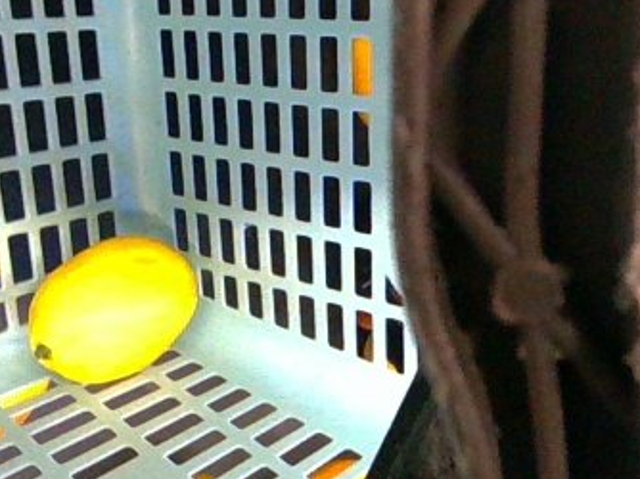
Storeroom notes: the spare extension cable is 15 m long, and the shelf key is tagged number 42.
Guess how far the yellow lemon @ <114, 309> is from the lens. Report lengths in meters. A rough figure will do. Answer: Approx. 0.33 m
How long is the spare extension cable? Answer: The spare extension cable is 15 m long.
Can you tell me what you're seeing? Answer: I see a yellow, lemon-like fruit in a pale blue plastic basket with slotted sides, with a dark brown ribbed structure on the right.
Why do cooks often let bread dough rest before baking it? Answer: Resting gives the yeast time to make gas, so the dough rises and the bread turns out lighter.
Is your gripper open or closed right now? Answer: I can't tell, because not enough of my gripper is visible in this view.
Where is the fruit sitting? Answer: In the plastic basket
